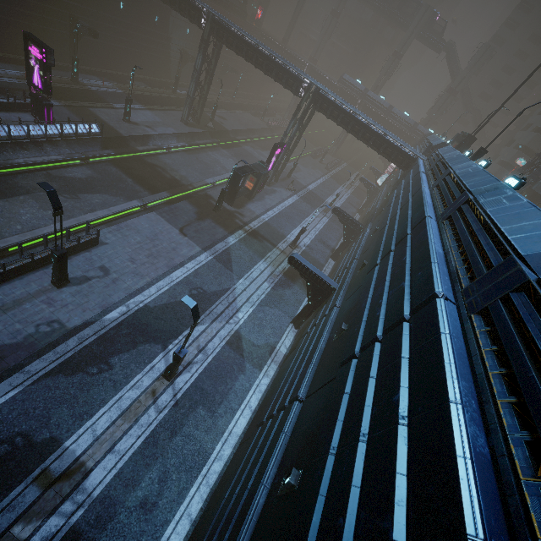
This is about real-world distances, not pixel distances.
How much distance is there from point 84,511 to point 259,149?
4752cm

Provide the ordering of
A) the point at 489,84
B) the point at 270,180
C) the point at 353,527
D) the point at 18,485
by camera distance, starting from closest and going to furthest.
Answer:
the point at 353,527
the point at 18,485
the point at 270,180
the point at 489,84

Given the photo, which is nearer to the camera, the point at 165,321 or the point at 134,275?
the point at 165,321

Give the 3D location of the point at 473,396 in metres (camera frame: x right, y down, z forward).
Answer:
(2.90, 1.79, 3.86)

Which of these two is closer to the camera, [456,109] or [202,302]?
[202,302]

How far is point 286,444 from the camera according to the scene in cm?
822

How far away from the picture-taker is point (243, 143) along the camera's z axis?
1759 inches

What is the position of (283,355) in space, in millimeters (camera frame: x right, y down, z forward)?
(868, 5629, 17922)

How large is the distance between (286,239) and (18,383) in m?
22.4

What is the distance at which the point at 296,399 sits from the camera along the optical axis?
9656 mm

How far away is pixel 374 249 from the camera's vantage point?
15.2 m

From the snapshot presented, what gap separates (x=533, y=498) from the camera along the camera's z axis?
2.64 metres

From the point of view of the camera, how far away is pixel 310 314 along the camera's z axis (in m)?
18.8

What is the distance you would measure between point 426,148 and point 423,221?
2446 cm

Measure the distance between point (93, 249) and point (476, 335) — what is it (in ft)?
62.2

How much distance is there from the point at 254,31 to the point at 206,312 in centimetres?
6401

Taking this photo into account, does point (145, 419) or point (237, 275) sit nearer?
point (145, 419)

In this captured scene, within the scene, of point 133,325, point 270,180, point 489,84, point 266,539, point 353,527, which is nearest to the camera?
point 353,527

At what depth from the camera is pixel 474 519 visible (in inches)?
101

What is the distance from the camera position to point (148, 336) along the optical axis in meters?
14.6

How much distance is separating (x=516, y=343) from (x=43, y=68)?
1160 inches

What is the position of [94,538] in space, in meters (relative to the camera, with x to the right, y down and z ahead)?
(-5.95, 9.05, 9.12)

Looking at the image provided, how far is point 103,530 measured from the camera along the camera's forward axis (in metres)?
9.34
